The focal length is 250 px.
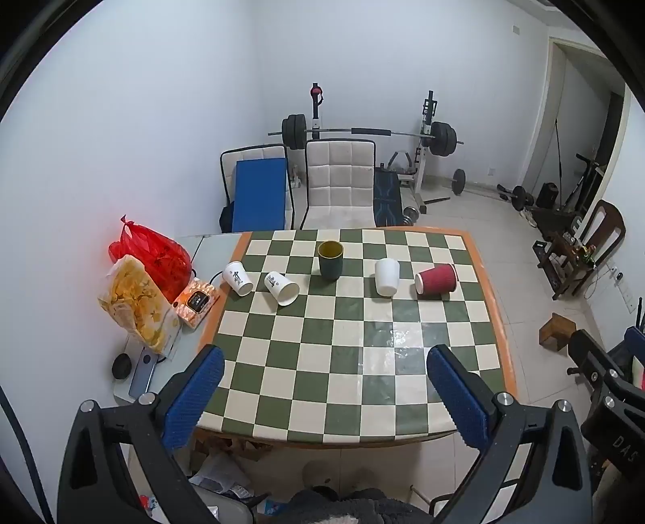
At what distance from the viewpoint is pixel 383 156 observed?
7.554 feet

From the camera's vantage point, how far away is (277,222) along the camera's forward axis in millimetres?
1305

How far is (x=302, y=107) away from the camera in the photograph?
193.3cm

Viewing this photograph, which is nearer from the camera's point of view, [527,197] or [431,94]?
[431,94]

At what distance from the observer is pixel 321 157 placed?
1.315 meters

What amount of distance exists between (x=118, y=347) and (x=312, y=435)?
2.181 feet

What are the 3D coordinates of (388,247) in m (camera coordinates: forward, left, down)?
(0.836, -0.223, -0.089)

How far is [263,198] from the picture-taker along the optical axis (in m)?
1.292

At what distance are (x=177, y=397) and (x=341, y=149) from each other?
1.427 meters

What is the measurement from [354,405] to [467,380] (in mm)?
505

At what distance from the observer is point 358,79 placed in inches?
67.09

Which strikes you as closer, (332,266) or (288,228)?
(332,266)

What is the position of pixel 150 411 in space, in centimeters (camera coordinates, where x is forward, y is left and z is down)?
(6.2, 6.2, 4.9)

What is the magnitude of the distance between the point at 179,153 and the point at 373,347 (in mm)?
1084

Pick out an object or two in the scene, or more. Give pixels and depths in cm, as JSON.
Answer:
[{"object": "phone", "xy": [142, 374], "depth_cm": 53.6}, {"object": "checkered table", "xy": [363, 387], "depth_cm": 53.8}]

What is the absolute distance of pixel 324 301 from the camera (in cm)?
70.5

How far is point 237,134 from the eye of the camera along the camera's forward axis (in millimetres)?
1454

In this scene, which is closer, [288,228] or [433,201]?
[288,228]
